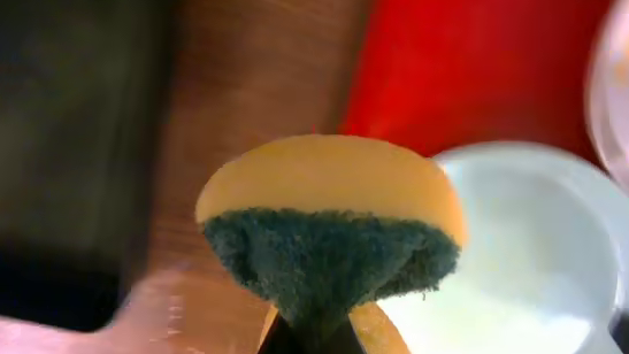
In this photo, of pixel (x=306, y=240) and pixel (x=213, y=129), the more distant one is pixel (x=213, y=129).
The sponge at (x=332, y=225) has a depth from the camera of 6.6 cm.
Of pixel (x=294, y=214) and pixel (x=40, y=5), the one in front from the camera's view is pixel (x=294, y=214).
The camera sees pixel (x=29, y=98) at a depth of 22.8 cm.
